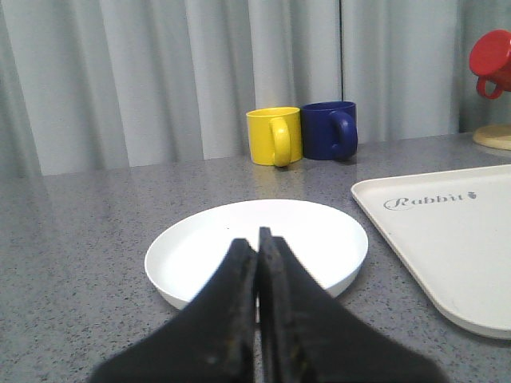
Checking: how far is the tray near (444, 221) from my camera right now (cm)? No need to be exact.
~37 centimetres.
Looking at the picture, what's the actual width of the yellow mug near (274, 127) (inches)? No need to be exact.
~3 inches.
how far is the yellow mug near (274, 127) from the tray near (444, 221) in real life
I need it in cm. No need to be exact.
~29 centimetres.
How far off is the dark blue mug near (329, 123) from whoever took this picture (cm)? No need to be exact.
~60 centimetres.
